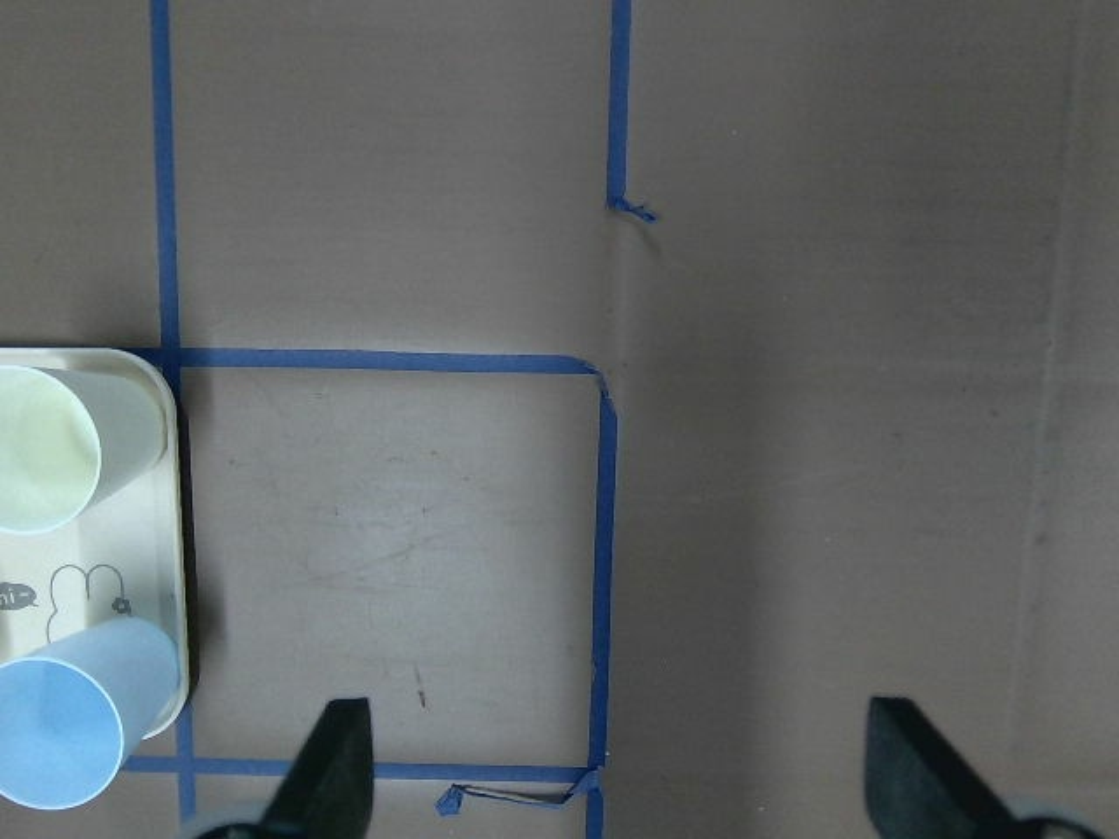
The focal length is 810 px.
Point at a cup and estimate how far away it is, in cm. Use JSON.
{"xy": [63, 741], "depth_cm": 42.5}
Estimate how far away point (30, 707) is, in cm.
41.9
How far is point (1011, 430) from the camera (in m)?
0.45
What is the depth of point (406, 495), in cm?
45.4
